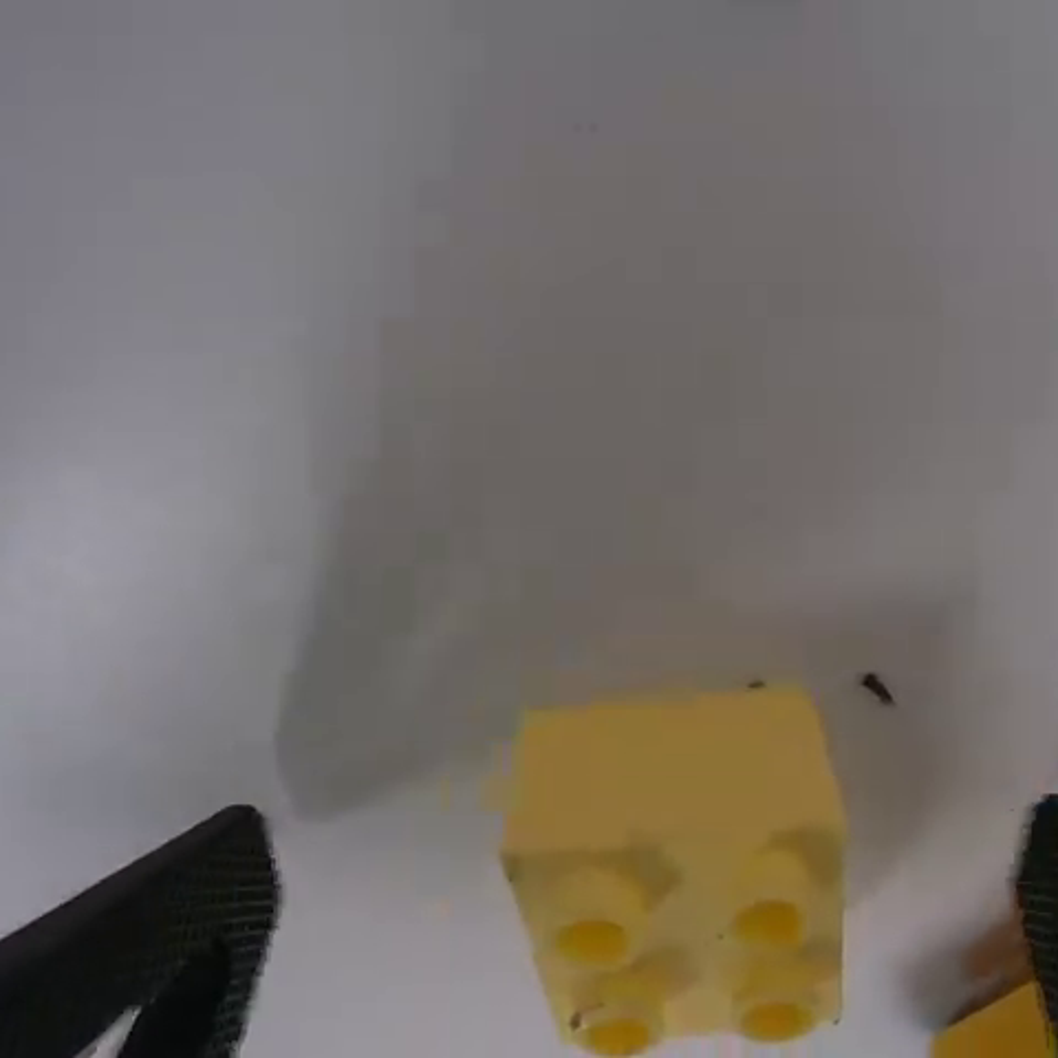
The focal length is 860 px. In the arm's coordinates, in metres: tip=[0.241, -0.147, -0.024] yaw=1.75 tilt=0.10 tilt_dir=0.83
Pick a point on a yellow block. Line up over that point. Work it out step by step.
Yellow block: at (675, 805)
Where the gripper would land: (649, 849)
Gap right in the picture: about 0.002 m
Gap up in the picture: about 0.018 m
Picture right, in the arm's axes = (cos(yaw), sin(yaw)) = (cos(1.75), sin(1.75)) = (-0.178, 0.984)
Picture up, in the arm's axes = (-sin(yaw), cos(yaw)) = (-0.984, -0.178)
Move = gap right * picture right + gap up * picture up = 0.002 * (-0.178, 0.984) + 0.018 * (-0.984, -0.178) = (-0.018, -0.001) m
New position = tip + move = (0.241, -0.147) + (-0.018, -0.001) = (0.223, -0.148) m
Length of the move = sqrt((-0.018)^2 + (-0.001)^2) = 0.018 m
Lined up already (within 0.02 m)? 0.018 < 0.02, so yes
